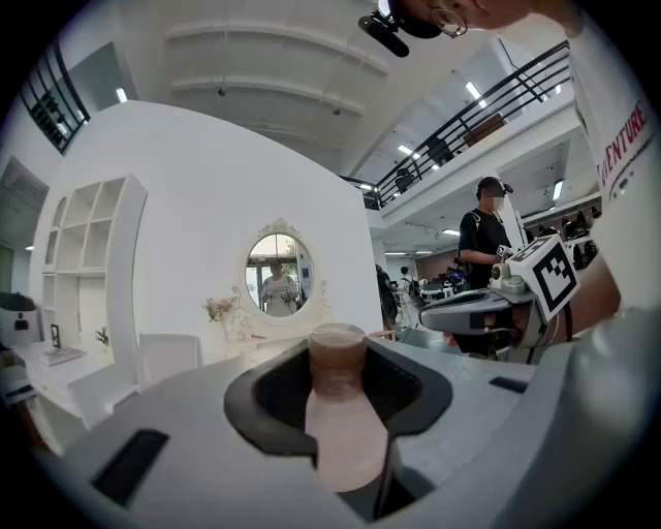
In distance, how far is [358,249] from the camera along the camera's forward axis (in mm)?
1376

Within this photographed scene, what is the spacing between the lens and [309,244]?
45.51 inches

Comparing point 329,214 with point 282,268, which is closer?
point 282,268

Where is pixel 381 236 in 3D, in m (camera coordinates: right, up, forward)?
(1.578, 0.858, 4.794)

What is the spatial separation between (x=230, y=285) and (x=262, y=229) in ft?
1.421

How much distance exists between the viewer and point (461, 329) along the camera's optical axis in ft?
0.429

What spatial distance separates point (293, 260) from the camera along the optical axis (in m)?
1.112

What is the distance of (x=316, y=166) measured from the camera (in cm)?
139.3

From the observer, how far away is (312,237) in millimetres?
1182

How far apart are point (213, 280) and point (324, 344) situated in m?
1.064

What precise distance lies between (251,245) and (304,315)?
59.7 cm

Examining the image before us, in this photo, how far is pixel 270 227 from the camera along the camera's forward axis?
1045 millimetres

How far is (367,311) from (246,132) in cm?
205.0

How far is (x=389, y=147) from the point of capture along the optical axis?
3.651 metres

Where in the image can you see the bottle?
(341, 423)

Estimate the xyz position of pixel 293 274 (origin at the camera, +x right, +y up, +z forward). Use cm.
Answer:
(-27.3, -8.1, 109.2)

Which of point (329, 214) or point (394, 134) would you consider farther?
point (394, 134)

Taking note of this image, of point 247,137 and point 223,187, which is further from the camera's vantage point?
point 247,137
